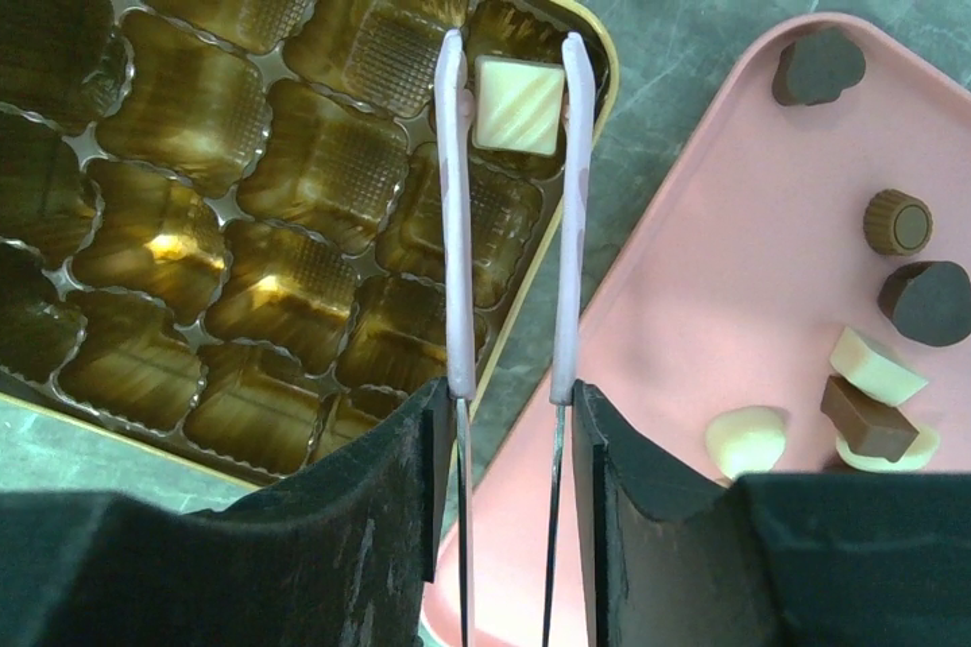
Q: When adding a border on one side to centre the gold tray located at (200, 255), which side gets the border, right or left?
A: left
Q: Turned upside down by a half turn, would the image show the pink tray located at (747, 270) in its right half?
A: no
